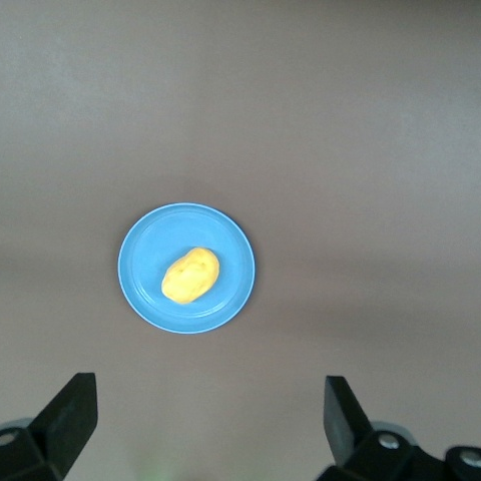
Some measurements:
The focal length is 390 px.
Q1. In this photo, is the blue plate at column 169, row 230 on the right or the left side of the gripper?
A1. left

Q2. Would a 48 centimetres forward shift leave the gripper's fingertips beyond the yellow potato? Reply YES or NO.
A2. YES

Q3. Where the yellow potato at column 193, row 273 currently is, that's where the blue plate at column 169, row 230 should go; what's the move in the camera's left/right, up/down and forward/back directions?
A3. right: 3.9 centimetres; down: 6.0 centimetres; back: 2.7 centimetres

